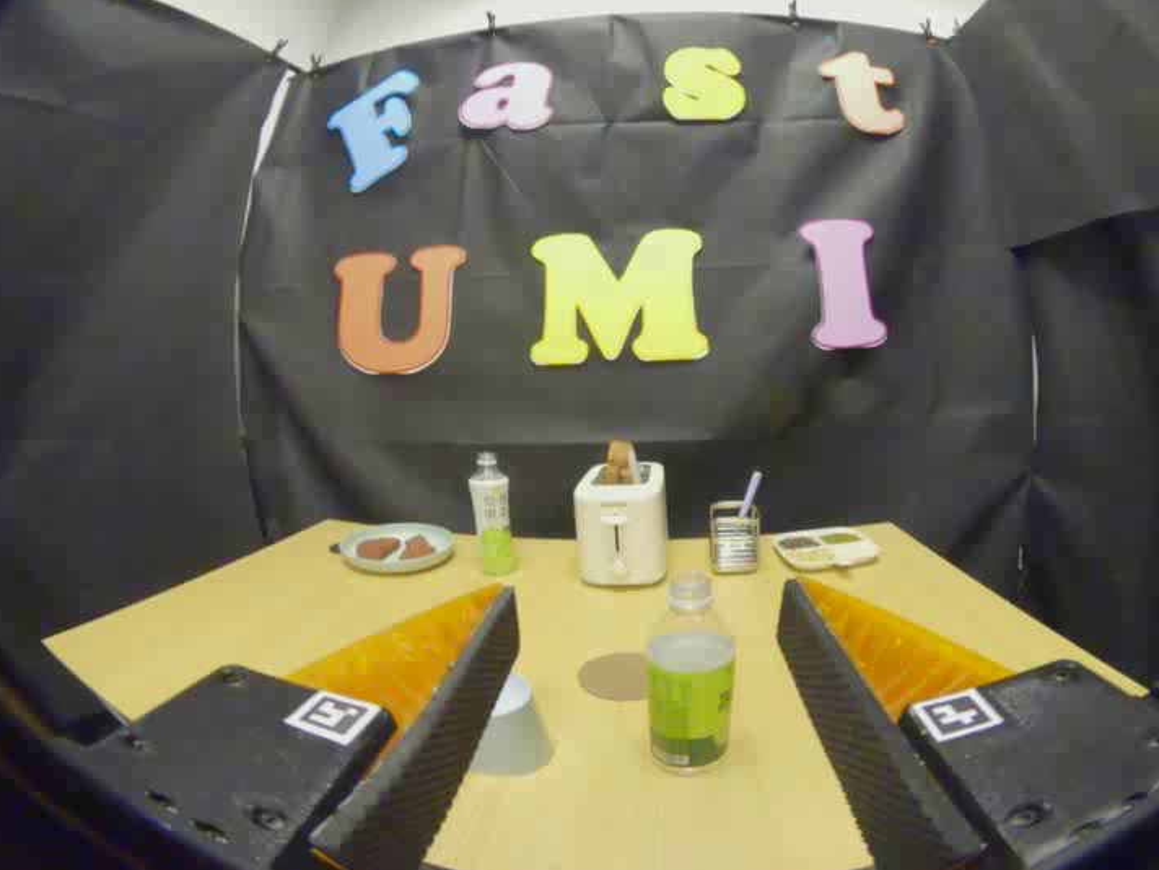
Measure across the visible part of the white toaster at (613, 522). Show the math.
Actual size ~ 12.3 cm
Endpoints: (577, 522), (666, 522)
Size in pixels = 666 - 577 = 89 px
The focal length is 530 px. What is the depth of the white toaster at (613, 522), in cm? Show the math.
Distance = focal length * actual size / size in pixels = 530 * 12.3 / 89 = 73.2 cm
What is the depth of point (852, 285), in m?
0.99
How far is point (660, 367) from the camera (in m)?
1.00
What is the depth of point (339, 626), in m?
0.46
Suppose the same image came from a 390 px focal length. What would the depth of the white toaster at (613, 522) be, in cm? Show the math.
Distance = focal length * actual size / size in pixels = 390 * 12.3 / 89 = 53.9 cm
